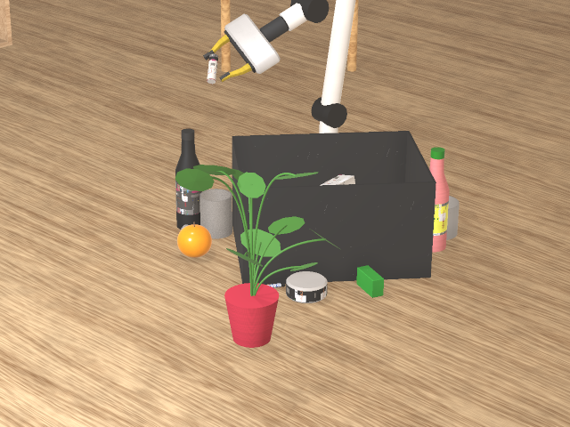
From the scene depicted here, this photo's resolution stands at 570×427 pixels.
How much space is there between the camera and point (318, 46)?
4.459 m

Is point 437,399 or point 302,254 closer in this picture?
point 437,399

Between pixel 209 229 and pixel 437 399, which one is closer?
pixel 437 399

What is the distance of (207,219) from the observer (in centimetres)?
313.3

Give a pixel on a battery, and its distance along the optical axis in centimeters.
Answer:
[212, 68], 327.3 centimeters

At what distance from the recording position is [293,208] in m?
2.880

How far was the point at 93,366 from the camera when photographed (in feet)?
8.641

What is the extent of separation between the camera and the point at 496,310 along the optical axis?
284.7 cm

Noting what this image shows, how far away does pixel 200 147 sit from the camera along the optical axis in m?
3.657

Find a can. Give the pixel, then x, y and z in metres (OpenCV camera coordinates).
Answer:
[306, 287], at (0.044, 0.151, 2.857)

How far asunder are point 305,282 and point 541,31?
206.5 cm

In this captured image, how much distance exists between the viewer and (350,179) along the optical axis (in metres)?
3.118

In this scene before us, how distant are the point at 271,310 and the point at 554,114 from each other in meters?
1.528

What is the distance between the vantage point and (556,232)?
125.72 inches

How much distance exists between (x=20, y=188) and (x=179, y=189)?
1.561 ft

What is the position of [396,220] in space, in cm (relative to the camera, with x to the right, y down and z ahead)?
(23.2, 1.4, 291.6)

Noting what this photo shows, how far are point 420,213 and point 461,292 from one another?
0.186 m

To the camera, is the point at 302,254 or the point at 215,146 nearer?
the point at 302,254

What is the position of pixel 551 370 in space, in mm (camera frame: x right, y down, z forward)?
(500, 295, 2633)
